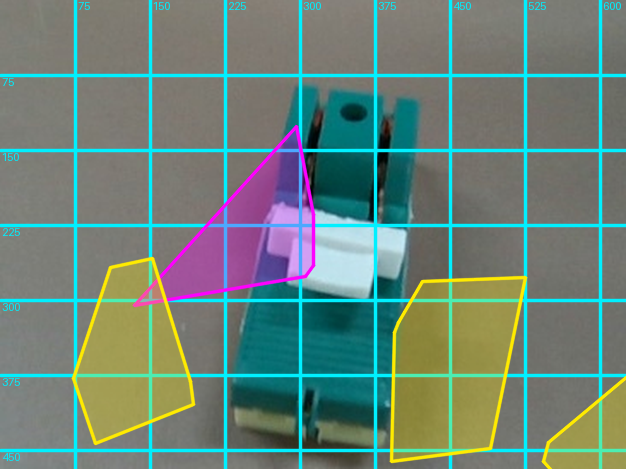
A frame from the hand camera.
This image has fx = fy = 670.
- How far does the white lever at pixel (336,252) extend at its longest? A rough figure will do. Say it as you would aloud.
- four centimetres
